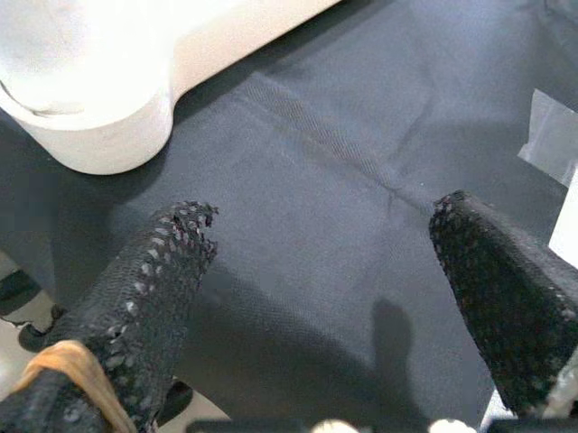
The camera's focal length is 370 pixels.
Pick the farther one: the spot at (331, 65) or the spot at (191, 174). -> spot at (331, 65)
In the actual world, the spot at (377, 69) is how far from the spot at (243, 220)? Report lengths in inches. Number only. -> 4.6
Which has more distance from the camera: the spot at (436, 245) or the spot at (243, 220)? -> spot at (243, 220)
